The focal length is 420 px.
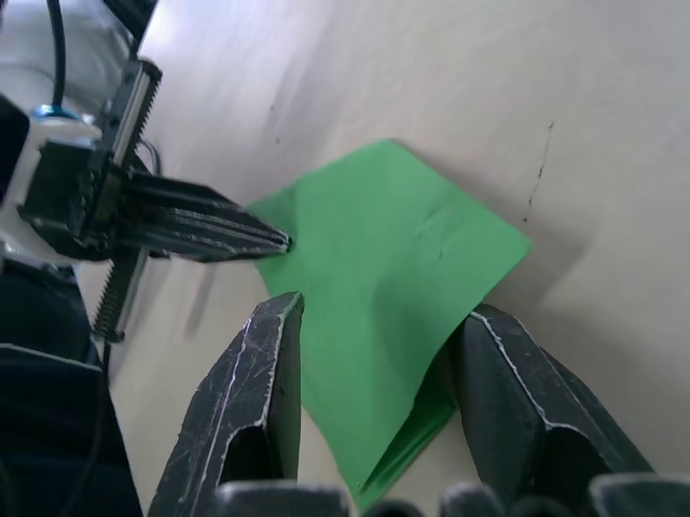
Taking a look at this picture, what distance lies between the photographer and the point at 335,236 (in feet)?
0.483

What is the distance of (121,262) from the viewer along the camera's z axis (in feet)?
0.618

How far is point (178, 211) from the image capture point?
0.559 ft

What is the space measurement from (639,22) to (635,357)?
0.253 feet

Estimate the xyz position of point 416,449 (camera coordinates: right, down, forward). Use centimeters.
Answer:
(1.7, 4.6, 10.0)

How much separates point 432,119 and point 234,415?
111 millimetres

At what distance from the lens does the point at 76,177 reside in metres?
0.159

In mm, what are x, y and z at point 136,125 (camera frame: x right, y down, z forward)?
(-83, -51, 167)

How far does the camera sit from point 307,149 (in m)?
0.185

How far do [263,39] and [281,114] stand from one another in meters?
0.075

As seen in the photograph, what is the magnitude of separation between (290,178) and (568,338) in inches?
5.22

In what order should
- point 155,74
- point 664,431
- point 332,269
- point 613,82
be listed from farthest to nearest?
point 155,74 → point 332,269 → point 613,82 → point 664,431

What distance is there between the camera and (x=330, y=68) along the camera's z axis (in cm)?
19.1

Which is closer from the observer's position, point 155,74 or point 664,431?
point 664,431

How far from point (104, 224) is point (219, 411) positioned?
13.3 cm

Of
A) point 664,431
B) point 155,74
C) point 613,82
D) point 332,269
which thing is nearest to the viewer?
point 664,431

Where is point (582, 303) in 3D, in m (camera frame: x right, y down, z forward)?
(0.051, 0.011, 0.091)

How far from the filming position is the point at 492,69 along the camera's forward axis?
12.5 centimetres

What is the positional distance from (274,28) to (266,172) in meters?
0.102

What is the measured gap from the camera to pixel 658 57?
0.306ft

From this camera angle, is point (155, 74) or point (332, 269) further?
point (155, 74)

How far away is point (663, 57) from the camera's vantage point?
92 mm

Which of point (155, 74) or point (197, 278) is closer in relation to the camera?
point (155, 74)
